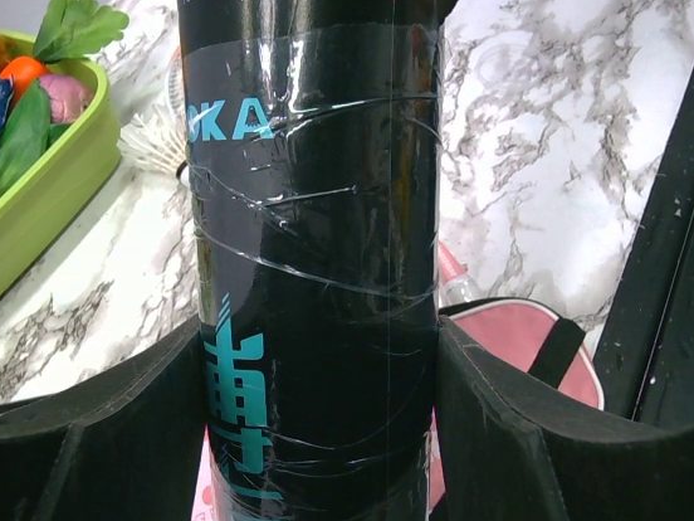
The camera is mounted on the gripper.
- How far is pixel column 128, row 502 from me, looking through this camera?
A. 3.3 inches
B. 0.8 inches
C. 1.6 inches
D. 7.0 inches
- A
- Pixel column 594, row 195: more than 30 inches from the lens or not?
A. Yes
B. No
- B
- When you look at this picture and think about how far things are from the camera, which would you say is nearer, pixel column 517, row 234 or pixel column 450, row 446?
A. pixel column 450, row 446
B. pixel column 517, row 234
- A
